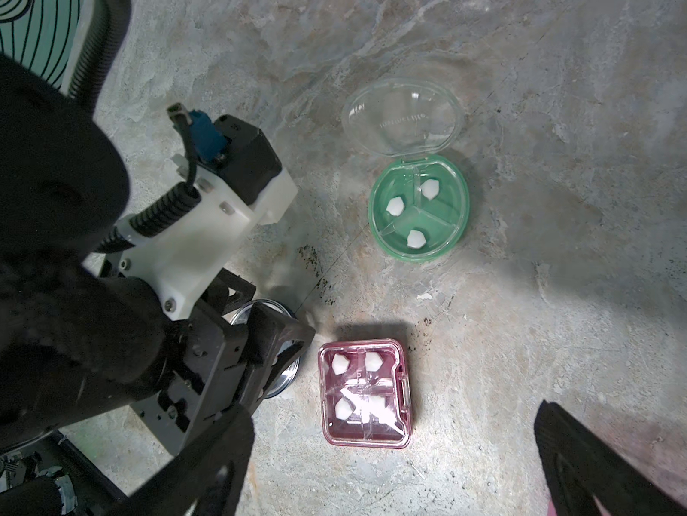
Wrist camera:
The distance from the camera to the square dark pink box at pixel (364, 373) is 0.210 m.
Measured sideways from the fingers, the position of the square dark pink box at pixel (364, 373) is 0.016 m left.
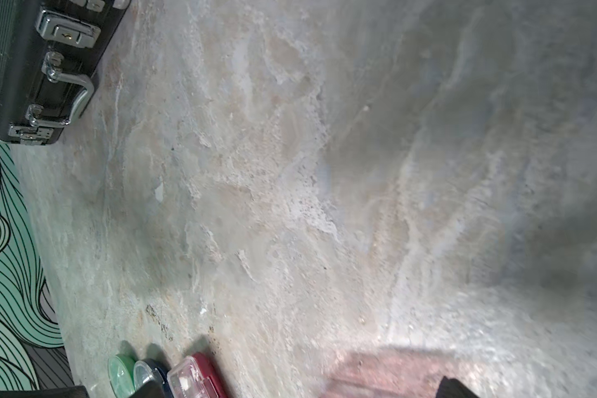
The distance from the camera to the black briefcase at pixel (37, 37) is 0.247 m.
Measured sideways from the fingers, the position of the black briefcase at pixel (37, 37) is 0.230 m left.
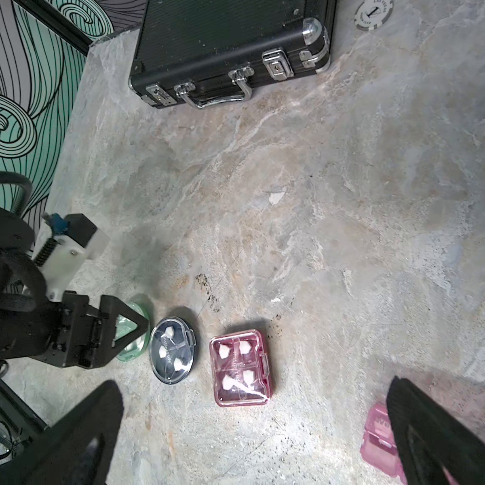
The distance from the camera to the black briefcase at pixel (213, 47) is 0.336 m.
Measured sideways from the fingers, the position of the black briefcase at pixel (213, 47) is 0.044 m left.
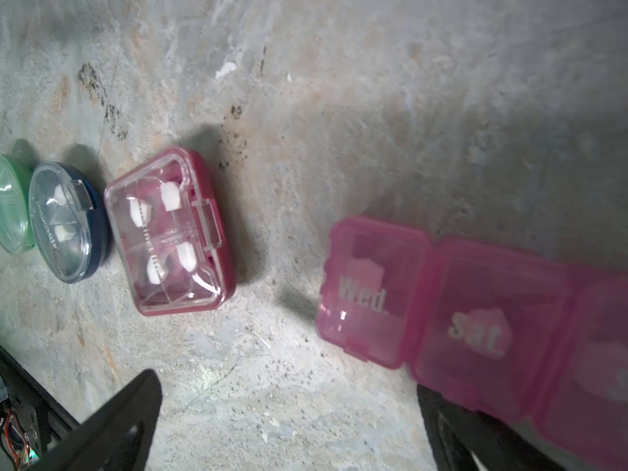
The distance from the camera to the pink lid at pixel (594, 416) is 0.062 m.
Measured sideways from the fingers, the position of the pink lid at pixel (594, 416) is 0.073 m right.
